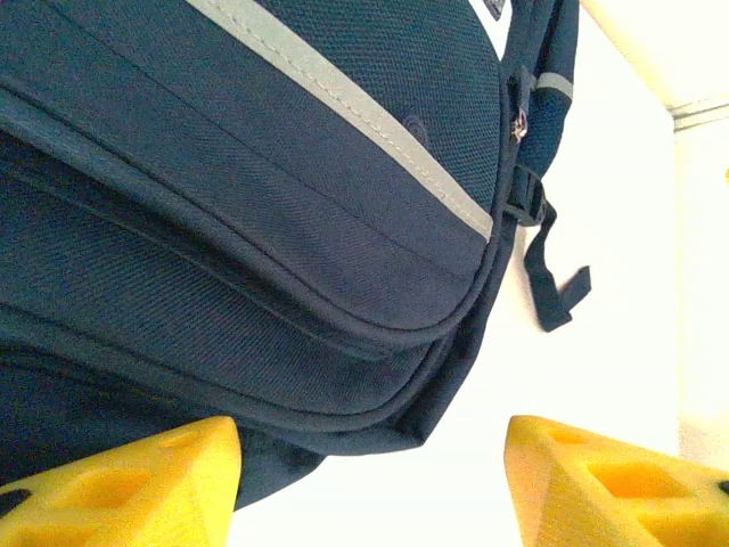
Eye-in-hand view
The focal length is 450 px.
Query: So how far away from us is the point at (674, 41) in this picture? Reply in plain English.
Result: Depth: 54.5 cm.
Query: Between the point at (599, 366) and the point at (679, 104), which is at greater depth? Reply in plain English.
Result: That would be the point at (679, 104).
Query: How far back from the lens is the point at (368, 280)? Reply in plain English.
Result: 13.1 cm or so.
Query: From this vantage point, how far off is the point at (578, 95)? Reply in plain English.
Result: The point at (578, 95) sits about 44.4 cm away.
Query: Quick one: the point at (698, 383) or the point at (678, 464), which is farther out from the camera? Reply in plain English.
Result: The point at (698, 383) lies farther out.
